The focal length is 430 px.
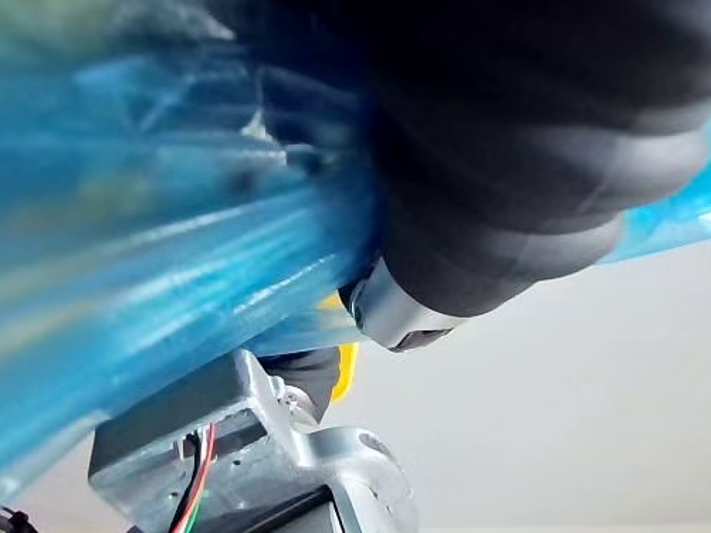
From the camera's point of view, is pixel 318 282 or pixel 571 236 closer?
pixel 571 236

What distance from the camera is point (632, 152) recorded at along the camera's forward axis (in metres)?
0.058

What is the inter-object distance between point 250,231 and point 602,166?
63 millimetres

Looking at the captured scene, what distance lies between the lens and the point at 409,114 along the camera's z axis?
0.224 ft

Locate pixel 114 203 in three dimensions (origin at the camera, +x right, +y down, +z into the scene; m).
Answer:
(-0.039, -0.010, 0.074)

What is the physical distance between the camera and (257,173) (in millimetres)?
84

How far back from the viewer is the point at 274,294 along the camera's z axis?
9.5cm

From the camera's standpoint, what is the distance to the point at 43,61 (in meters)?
0.065

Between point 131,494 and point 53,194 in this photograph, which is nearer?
point 53,194

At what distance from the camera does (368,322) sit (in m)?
0.105

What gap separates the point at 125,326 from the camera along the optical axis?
0.084 meters

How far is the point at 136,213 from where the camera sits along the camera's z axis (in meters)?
0.076

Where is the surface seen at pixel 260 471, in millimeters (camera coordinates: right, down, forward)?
(-27, 58, 125)

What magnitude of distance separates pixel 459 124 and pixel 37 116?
0.062m

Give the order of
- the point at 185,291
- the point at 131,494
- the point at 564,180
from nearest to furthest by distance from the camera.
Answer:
the point at 564,180
the point at 185,291
the point at 131,494

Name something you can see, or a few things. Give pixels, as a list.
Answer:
- blue film (138, 236)

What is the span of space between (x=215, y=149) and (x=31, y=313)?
0.131ft
